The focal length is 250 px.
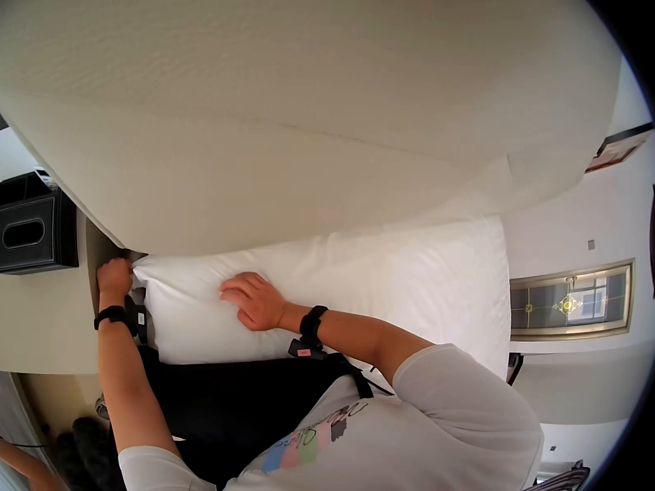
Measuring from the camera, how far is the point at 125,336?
28.1cm

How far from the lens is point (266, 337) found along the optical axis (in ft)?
1.52

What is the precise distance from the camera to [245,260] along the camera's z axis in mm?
462

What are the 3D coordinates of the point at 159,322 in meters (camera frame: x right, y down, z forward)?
(-0.288, 0.140, 0.353)

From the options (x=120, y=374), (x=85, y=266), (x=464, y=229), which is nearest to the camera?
(x=120, y=374)

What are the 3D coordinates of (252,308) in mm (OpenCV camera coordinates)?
(-129, 112, 419)

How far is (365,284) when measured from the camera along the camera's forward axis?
1.917ft

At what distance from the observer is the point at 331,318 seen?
0.42 meters

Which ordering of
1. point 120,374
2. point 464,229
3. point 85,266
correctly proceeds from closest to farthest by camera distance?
point 120,374 < point 85,266 < point 464,229

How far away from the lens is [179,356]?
36.8 centimetres

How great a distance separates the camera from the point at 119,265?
37.7 cm

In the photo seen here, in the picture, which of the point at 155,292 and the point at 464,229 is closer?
the point at 155,292

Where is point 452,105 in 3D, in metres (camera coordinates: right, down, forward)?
(0.555, -0.576, 0.848)

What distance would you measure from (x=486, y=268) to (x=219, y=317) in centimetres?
113.2

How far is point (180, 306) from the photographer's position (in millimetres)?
361

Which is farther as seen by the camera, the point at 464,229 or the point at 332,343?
the point at 464,229

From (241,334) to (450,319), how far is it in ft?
2.25

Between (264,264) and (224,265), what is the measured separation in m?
0.08

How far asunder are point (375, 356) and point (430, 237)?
51.3 centimetres

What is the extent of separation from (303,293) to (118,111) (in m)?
0.69

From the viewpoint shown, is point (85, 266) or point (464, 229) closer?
point (85, 266)

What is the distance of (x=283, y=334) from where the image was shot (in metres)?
0.49

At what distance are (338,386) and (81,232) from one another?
56.0 cm
